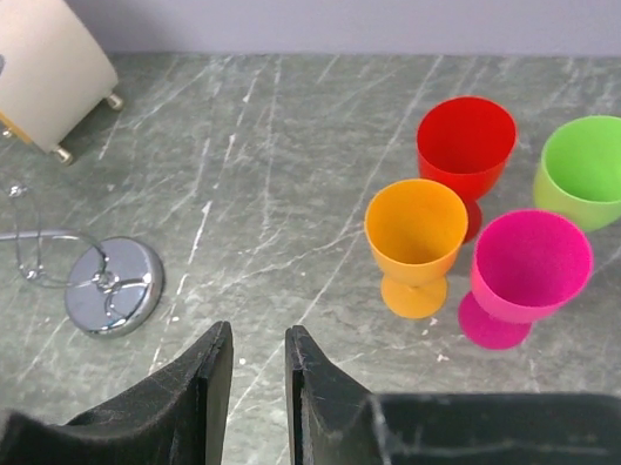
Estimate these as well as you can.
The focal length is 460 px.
If a printed copy of the photo were rotated by 180 degrees once, where would the lime-green cup seen at [589, 175] be, right or left?
Left.
To stop the magenta cup seen at [532, 265] from being pushed sideways into the orange cup seen at [417, 218], which side of the magenta cup seen at [532, 265] should a stopper go on, left or right, as the camera sees it?
Left.
Starting a slow downward pan at the top of the picture, which would a viewer see before the other: the red cup seen at [467, 136] or the orange cup seen at [417, 218]?
The red cup.
If the gripper ignored the item closer to the image's bottom edge, which of the magenta cup seen at [532, 265] or the lime-green cup seen at [589, 175] would it pick?
The lime-green cup.
To slide the red cup seen at [467, 136] toward the centre of the photo, which side of it should I push, right or left?
Right.
